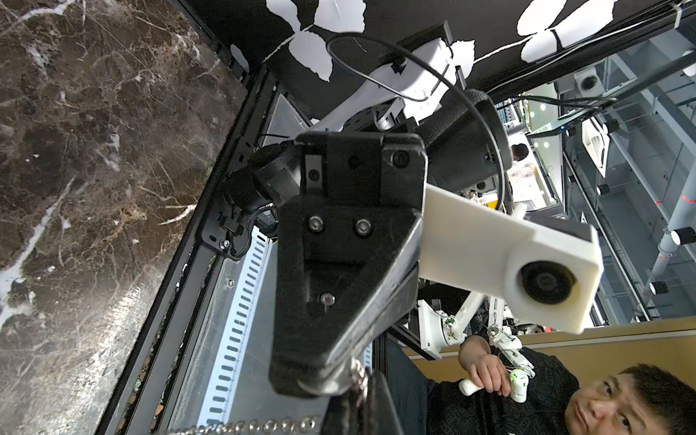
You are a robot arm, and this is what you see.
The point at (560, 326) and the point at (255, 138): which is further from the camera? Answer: The point at (255, 138).
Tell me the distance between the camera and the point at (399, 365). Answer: 84.0 centimetres.
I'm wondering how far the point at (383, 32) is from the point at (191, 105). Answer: 37.8 centimetres.
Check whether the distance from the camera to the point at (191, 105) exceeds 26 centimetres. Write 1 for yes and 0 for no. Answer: 1
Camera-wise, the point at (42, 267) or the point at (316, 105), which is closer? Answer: The point at (42, 267).
